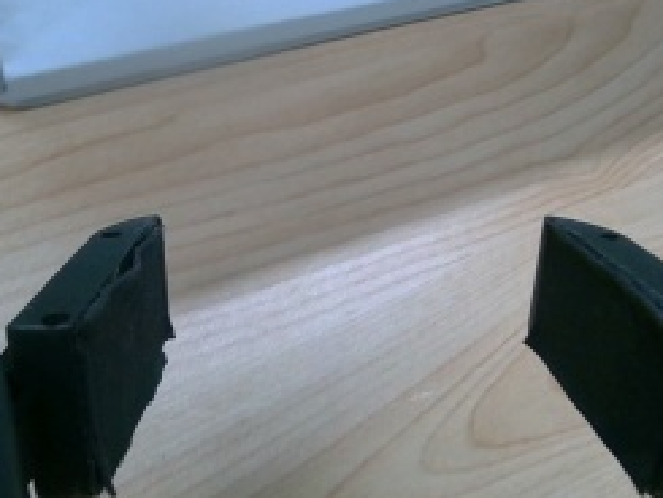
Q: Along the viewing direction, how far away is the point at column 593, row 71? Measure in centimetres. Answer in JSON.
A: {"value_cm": 24.7}
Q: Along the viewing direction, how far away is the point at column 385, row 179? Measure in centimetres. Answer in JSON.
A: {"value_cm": 19.4}
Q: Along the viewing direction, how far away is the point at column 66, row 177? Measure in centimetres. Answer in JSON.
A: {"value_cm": 17.2}
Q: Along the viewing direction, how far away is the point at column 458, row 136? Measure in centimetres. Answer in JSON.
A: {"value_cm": 21.2}
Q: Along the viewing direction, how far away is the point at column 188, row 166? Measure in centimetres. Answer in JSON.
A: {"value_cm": 18.2}
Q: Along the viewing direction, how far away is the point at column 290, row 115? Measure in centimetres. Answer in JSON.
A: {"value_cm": 20.3}
